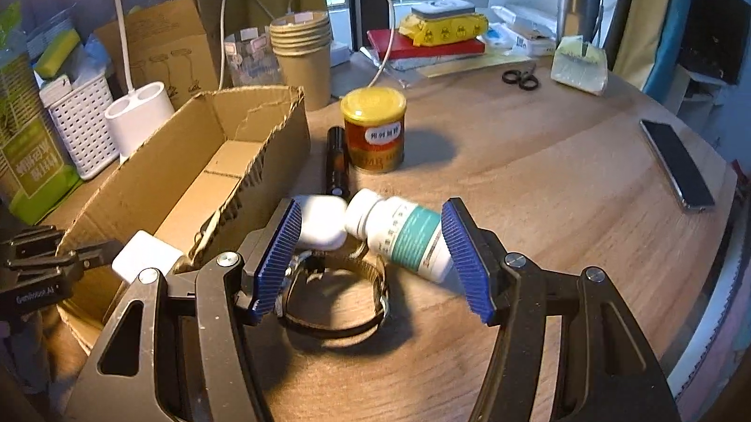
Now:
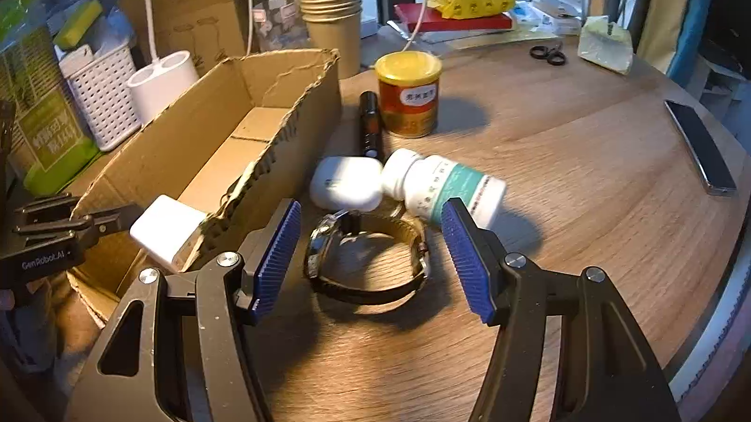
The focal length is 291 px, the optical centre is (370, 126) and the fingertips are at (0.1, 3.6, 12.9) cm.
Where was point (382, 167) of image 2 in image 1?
[346, 206]
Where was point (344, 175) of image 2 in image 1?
[310, 214]
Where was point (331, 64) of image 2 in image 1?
[297, 103]
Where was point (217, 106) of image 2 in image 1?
[191, 141]
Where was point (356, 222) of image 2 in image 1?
[320, 262]
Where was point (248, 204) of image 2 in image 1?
[218, 245]
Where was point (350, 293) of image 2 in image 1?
[315, 329]
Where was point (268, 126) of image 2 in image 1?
[239, 161]
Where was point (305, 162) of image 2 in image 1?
[274, 199]
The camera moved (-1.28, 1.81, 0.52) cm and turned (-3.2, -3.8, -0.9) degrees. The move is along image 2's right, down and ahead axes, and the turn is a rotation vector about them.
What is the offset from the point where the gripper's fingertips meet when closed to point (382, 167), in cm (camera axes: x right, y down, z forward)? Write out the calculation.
In image 1: (346, 206)
Lens distortion: too large to triangulate
Depth by eye ≈ 21.0 cm
Right of the camera = (x − centre x) × depth / focal length = (382 − 370) × 21.0 / 291 = 0.9 cm
Down from the camera = (y − centre y) × depth / focal length = (167 − 126) × 21.0 / 291 = 3.0 cm
From the fingertips = (right, down, depth) − fingertips = (0.9, 3.0, 21.0) − (0.1, 3.6, 12.9) = (0.8, -0.6, 8.1) cm
Is that point where the fingertips would close? no
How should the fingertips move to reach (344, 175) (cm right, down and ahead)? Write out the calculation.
In image 1: (310, 214)
Lens distortion: too large to triangulate
Depth by eye ≈ 20.0 cm
Right of the camera = (x − centre x) × depth / focal length = (344 − 370) × 20.0 / 291 = -1.8 cm
Down from the camera = (y − centre y) × depth / focal length = (175 − 126) × 20.0 / 291 = 3.4 cm
From the fingertips = (right, down, depth) − fingertips = (-1.8, 3.4, 20.0) − (0.1, 3.6, 12.9) = (-1.9, -0.2, 7.1) cm
Is that point where the fingertips would close? no
